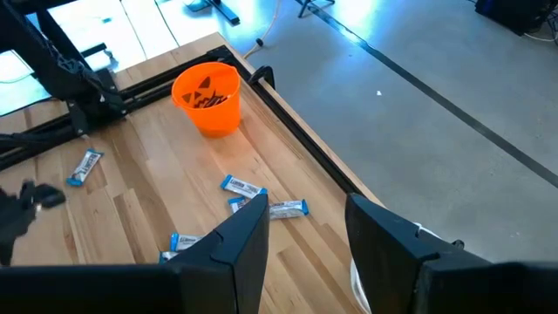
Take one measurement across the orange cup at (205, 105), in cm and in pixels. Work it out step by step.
Real size ≈ 16.8 cm
Edges: (205, 63), (205, 135)
Size in pixels = 135 - 63 = 72 px
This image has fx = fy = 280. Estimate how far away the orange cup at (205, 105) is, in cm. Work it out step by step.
Distance = focal length × real size / size in pixels = 280 × 16.8 / 72 = 65.3 cm
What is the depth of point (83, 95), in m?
0.642
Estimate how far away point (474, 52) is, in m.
2.132
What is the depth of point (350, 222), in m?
0.098
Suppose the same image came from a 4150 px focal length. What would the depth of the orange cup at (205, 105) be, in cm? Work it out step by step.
Distance = focal length × real size / size in pixels = 4150 × 16.8 / 72 = 968.3 cm
